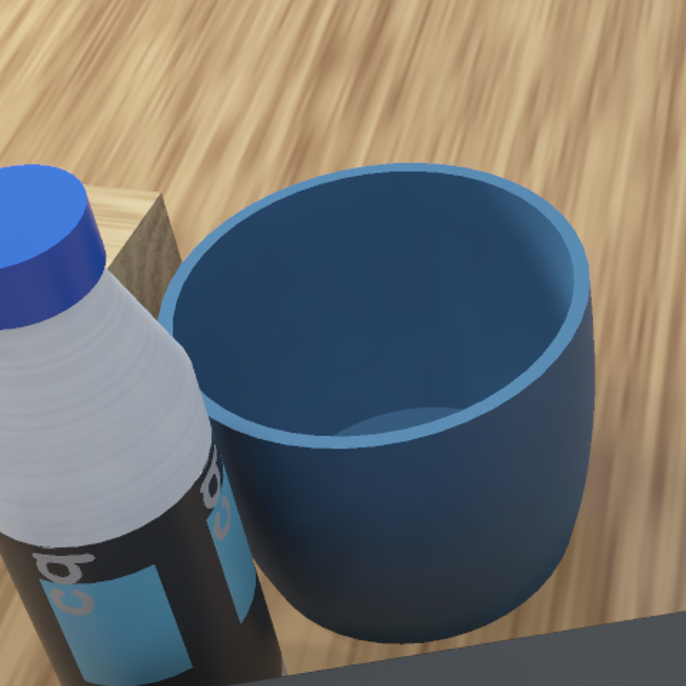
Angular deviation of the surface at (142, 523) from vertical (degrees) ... 1°
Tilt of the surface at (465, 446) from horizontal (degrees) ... 90°
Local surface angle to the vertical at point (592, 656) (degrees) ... 90°
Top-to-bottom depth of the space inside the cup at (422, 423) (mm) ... 73 millimeters
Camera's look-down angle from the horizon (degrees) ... 41°
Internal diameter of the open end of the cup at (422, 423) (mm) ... 91 millimeters
